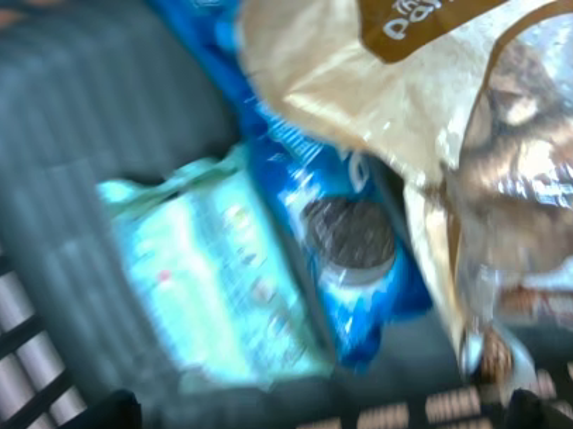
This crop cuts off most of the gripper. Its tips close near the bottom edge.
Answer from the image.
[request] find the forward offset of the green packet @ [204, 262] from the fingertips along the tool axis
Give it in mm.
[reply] It's 125 millimetres.
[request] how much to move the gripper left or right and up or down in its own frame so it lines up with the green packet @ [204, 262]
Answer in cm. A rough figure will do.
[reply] It's 5 centimetres left and 3 centimetres down in the gripper's frame.
